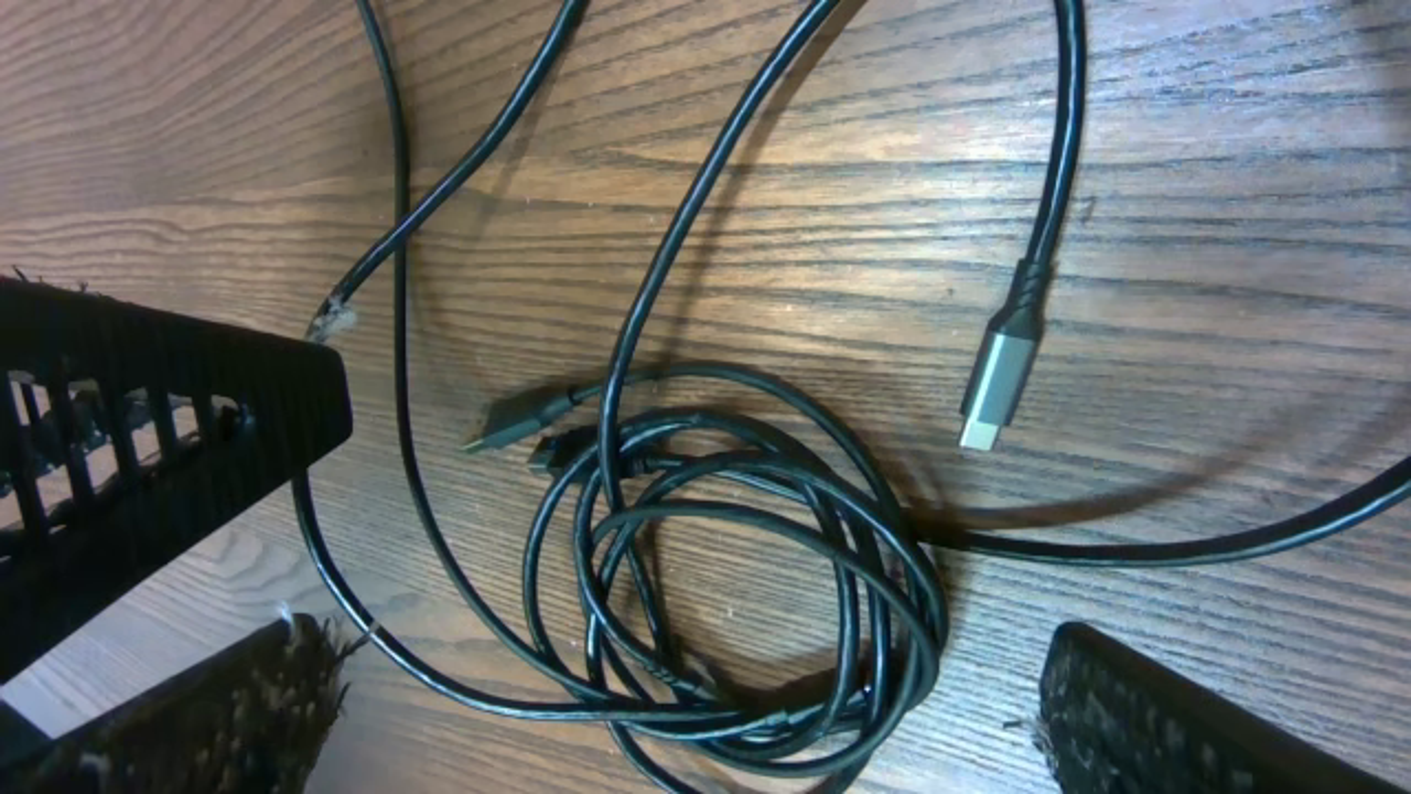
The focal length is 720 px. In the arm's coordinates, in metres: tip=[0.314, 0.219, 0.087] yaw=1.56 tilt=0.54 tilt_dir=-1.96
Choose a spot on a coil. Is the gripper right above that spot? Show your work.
Coil: pixel (905, 629)
Where the gripper would land: (887, 460)
Error right in the picture ≈ 0.008 m
Error up in the picture ≈ -0.041 m
Picture right, in the arm's axes = (cos(yaw), sin(yaw)) = (cos(1.56), sin(1.56)) = (0.011, 1.000)
Picture up, in the arm's axes = (-sin(yaw), cos(yaw)) = (-1.000, 0.011)
Move = error right × picture right + error up × picture up = 0.008 × (0.011, 1.000) + (-0.041) × (-1.000, 0.011) = (0.041, 0.008) m
New position = tip + move = (0.314, 0.219) + (0.041, 0.008) = (0.355, 0.227) m
Length of the move = √(0.041² + 0.008²) = 0.042 m
Lined up (within 0.02 m)? 0.042 ≥ 0.02, so no
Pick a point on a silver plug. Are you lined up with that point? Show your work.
Silver plug: pixel (997, 382)
Where the gripper would land: (887, 460)
Error right in the picture ≈ 0.024 m
Error up in the picture ≈ 0.022 m
Picture right, in the arm's axes = (cos(yaw), sin(yaw)) = (cos(1.56), sin(1.56)) = (0.011, 1.000)
Picture up, in the arm's axes = (-sin(yaw), cos(yaw)) = (-1.000, 0.011)
Move = error right × picture right + error up × picture up = 0.024 × (0.011, 1.000) + 0.022 × (-1.000, 0.011) = (-0.022, 0.024) m
New position = tip + move = (0.314, 0.219) + (-0.022, 0.024) = (0.292, 0.243) m
Length of the move = √((-0.022)² + 0.024²) = 0.033 m
Lined up (within 0.02 m)? 0.033 ≥ 0.02, so no
